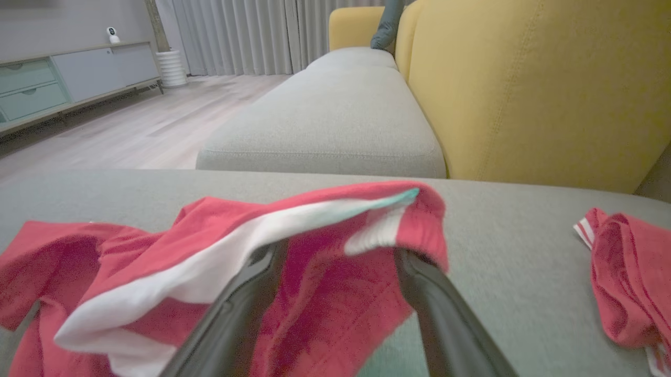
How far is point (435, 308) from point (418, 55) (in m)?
1.259

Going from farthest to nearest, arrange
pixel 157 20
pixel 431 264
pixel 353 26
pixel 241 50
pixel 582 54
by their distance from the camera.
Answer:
pixel 241 50
pixel 157 20
pixel 353 26
pixel 582 54
pixel 431 264

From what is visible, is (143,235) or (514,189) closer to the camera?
(143,235)

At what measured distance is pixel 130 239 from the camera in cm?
17.8

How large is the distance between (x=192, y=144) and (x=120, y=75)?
150.7 cm

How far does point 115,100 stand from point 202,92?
0.890 meters

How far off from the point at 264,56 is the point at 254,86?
886 millimetres

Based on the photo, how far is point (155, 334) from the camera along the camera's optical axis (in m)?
0.121

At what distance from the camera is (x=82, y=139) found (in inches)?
64.63

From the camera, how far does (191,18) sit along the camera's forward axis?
3.210 meters

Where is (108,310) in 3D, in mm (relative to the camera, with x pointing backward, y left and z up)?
(-107, 97, -43)

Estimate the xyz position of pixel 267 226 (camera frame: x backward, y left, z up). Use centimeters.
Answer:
(-9.5, 2.5, -0.6)

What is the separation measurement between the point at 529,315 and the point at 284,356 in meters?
0.167

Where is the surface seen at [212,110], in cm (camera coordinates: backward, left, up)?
(-208.8, 100.5, 81.3)

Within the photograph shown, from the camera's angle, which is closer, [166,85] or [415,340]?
[415,340]

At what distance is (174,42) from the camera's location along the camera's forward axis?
126.59 inches

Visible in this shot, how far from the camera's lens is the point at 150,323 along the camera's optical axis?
0.392 feet

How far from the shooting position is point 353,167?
20.64 inches

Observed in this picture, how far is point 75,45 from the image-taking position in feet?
6.761

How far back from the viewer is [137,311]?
105 millimetres

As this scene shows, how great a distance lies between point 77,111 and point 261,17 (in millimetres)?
2255

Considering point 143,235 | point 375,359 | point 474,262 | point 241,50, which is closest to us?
point 375,359

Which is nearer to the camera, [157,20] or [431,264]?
[431,264]
